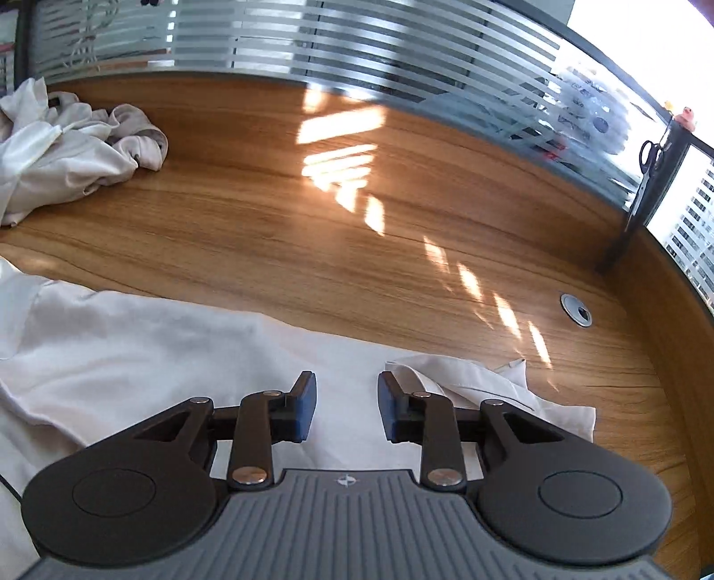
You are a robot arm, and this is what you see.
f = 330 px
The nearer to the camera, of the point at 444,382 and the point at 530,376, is the point at 444,382.
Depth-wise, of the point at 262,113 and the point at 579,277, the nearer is the point at 262,113.
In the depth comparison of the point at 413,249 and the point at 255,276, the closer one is the point at 255,276.
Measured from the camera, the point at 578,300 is 15.7in away.
